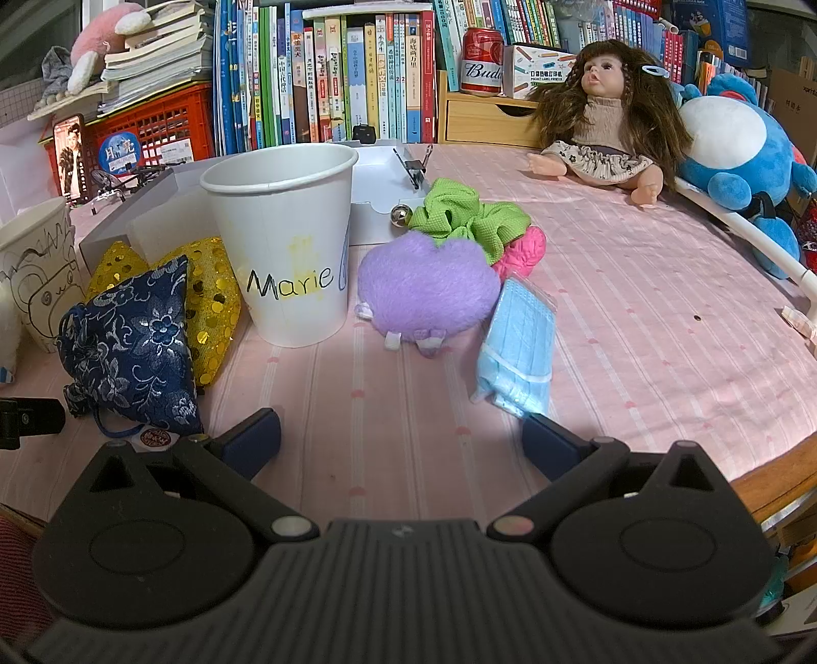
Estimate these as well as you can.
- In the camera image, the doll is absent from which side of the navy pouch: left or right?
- Left
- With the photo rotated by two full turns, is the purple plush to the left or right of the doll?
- Left
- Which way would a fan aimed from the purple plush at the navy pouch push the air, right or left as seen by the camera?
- Left
